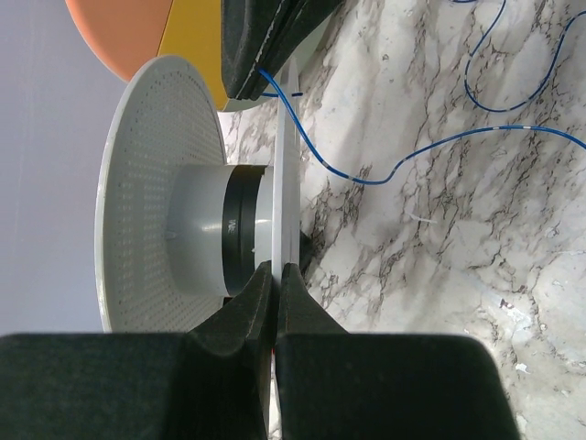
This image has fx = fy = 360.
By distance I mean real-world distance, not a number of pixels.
(1) How far is it from the spot at pixel [2, 155] over to the spot at pixel [328, 270]? Roughly is fine.
Solution: 466 millimetres
(2) What's the depth of the spot at pixel [570, 242] in this frame? Roughly is fine.
Solution: 241 millimetres
(3) I want to know how far the spot at pixel [328, 270] is from the camera. Roughly is fine.
Solution: 398 millimetres
(4) Tell me how far it is between the spot at pixel [570, 242] and the spot at pixel [31, 68]. Roughly is fine.
Solution: 601 millimetres
